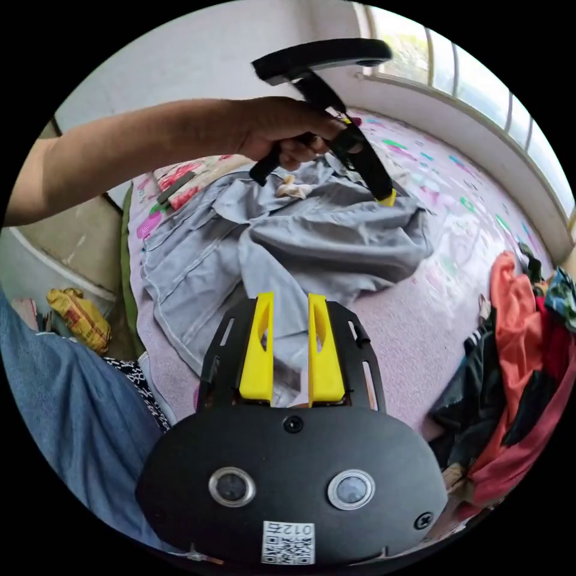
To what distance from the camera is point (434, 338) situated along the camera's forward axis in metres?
0.261

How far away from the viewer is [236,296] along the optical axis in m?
0.326

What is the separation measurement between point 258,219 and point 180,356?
353mm

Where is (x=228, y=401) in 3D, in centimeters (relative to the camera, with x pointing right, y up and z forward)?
(-2.3, -4.1, 5.4)

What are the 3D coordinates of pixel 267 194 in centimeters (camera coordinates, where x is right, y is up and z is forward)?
(-5.6, 26.4, 40.2)

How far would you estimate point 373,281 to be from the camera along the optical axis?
318 millimetres

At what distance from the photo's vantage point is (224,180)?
1.420 feet

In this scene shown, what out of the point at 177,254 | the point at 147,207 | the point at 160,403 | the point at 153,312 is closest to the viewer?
the point at 160,403

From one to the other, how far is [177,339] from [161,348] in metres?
0.061

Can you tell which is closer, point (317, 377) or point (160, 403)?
point (317, 377)

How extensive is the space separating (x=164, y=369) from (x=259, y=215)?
16.87 inches

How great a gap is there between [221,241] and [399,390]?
51.7 centimetres

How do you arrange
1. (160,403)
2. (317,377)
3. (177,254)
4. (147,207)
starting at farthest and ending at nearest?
(147,207)
(177,254)
(160,403)
(317,377)

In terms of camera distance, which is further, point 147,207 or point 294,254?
point 147,207

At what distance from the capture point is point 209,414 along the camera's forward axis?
0.044 metres

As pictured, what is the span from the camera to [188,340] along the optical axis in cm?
30.0

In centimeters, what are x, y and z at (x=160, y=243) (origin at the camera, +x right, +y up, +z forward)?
(-41.4, 16.0, 43.4)

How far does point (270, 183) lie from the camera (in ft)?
1.344

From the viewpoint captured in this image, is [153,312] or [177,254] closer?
[153,312]

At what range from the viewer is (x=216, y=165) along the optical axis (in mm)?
553

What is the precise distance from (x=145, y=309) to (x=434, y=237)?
0.818 metres

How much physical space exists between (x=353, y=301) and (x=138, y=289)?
58.1cm

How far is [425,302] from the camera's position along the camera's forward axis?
29.1 centimetres
